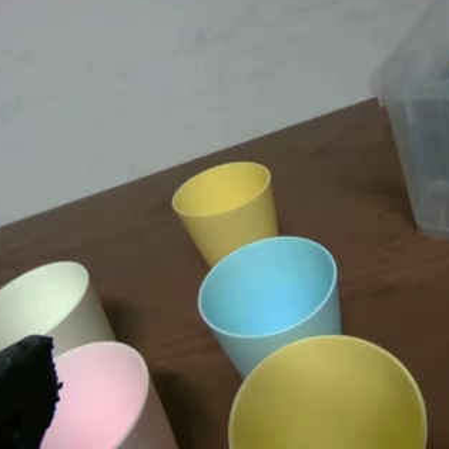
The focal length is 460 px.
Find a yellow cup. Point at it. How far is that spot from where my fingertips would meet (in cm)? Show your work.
Where the fingertips would meet: pixel (262, 357), depth: about 9.5 cm
Yellow cup: pixel (328, 396), depth: about 22.5 cm
Forward = object depth - fingertip depth = 22.5 - 9.5 = 13.0 cm
Right of the fingertips: about 3.1 cm
Down from the fingertips: about 6.5 cm
Distance = sqrt(forward^2 + right^2 + down^2) = sqrt(13.0^2 + 3.1^2 + 6.5^2) = 14.9 cm
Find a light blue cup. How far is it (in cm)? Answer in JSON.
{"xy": [268, 300], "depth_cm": 31.0}
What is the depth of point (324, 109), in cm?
67.6
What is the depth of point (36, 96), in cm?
58.5
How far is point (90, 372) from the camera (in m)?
0.249
